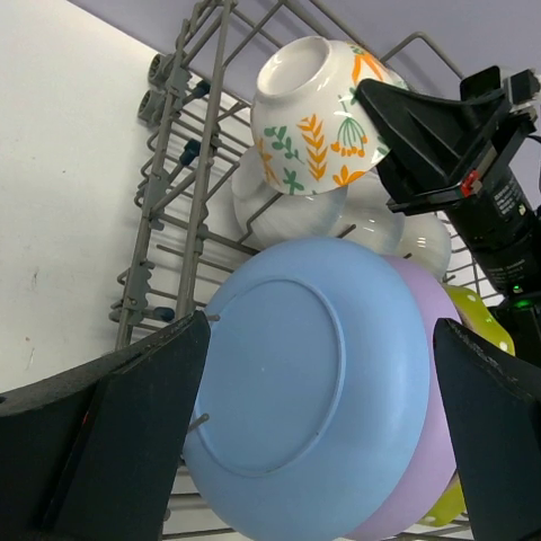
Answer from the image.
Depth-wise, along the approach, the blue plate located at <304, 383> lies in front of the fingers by 28 millimetres.
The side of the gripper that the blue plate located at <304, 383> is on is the left.
